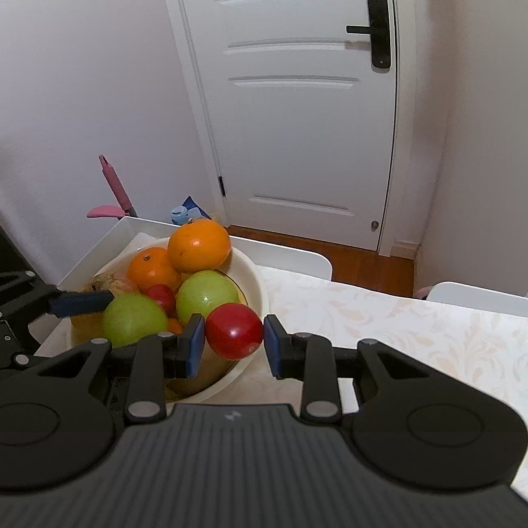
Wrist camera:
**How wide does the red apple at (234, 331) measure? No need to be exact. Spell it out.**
one inch

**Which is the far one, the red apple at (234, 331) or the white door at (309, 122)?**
the white door

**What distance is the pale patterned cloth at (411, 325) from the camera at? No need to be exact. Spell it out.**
ten inches

